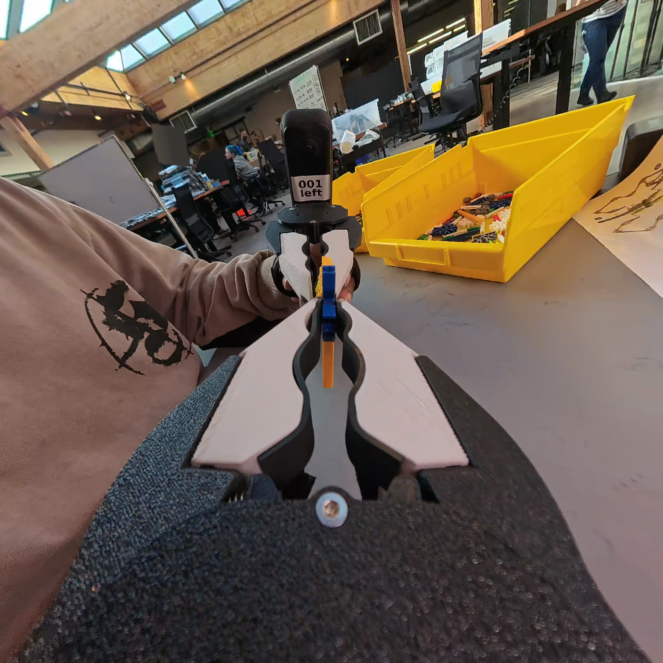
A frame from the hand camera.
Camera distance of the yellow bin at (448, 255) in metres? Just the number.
0.32
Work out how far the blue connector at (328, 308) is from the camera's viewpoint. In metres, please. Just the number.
0.14
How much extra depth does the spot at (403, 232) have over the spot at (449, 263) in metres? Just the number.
0.13
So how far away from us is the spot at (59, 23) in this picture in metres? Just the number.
3.60
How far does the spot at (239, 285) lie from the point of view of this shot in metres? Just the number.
0.40
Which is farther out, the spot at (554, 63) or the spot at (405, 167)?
spot at (554, 63)
